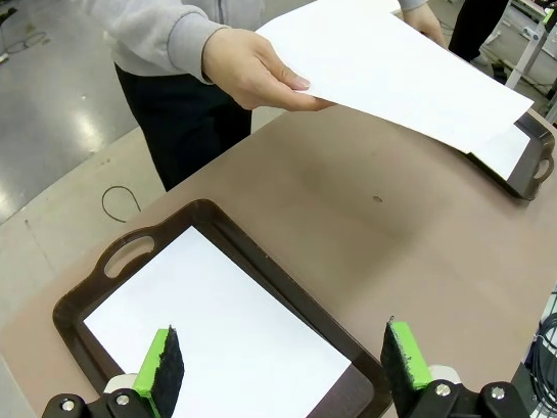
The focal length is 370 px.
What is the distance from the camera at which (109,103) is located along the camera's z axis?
6.187 feet

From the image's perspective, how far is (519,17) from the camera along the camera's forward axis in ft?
10.140

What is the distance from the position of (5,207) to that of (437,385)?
6.515 feet

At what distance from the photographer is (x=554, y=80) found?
2.329 meters

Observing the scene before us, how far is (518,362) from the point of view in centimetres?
45.4

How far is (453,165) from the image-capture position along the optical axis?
2.132 feet

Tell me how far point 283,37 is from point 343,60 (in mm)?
82

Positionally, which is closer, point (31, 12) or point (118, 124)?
point (118, 124)

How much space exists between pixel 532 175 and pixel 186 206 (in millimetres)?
687

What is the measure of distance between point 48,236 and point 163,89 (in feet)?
3.872

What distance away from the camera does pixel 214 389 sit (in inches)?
16.30

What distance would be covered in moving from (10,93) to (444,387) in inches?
106.62

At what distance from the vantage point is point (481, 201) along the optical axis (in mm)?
609

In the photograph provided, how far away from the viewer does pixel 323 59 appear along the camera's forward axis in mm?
388

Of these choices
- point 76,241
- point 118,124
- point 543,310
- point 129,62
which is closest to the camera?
point 543,310

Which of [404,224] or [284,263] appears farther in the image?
[404,224]

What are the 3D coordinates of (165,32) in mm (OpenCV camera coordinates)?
(-125, -197, 365)

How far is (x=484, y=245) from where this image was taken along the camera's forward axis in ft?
1.839

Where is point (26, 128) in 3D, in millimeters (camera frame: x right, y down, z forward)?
(-1464, -482, 1763)

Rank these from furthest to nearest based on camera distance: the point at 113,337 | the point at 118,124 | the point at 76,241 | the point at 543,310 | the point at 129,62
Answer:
the point at 118,124
the point at 76,241
the point at 129,62
the point at 543,310
the point at 113,337

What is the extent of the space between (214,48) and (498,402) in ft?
1.209

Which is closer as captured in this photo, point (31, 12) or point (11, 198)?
point (11, 198)

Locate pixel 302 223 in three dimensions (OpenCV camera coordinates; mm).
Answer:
(36, 22, 557)
